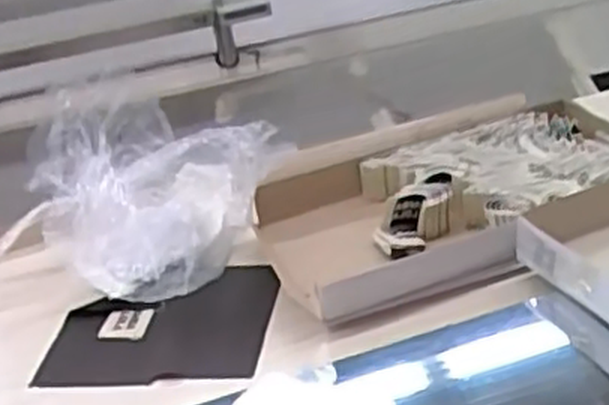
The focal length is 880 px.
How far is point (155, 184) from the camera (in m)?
0.687
